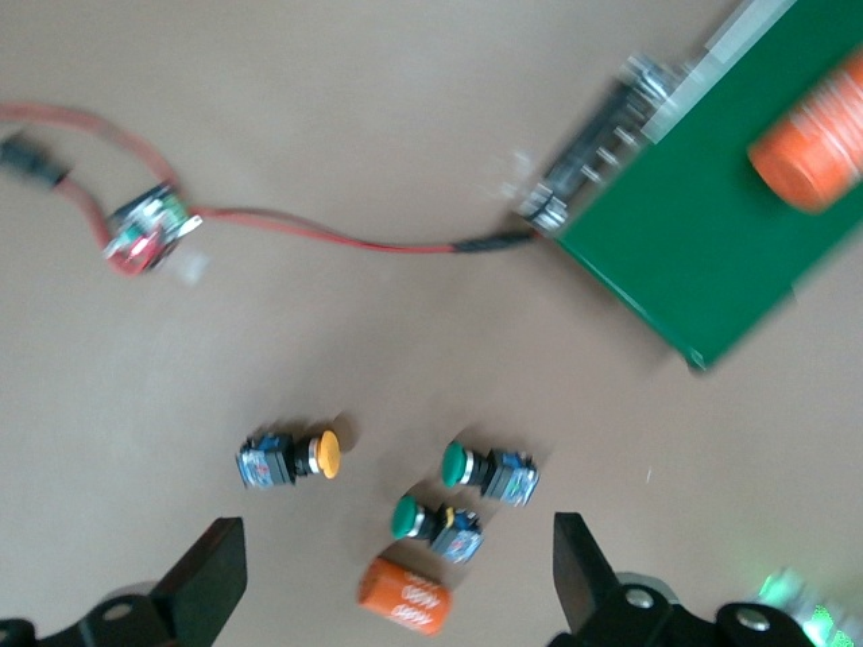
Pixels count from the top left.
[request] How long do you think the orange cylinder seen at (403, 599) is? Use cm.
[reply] 8.7 cm
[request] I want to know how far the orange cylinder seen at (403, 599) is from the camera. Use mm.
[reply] 477 mm
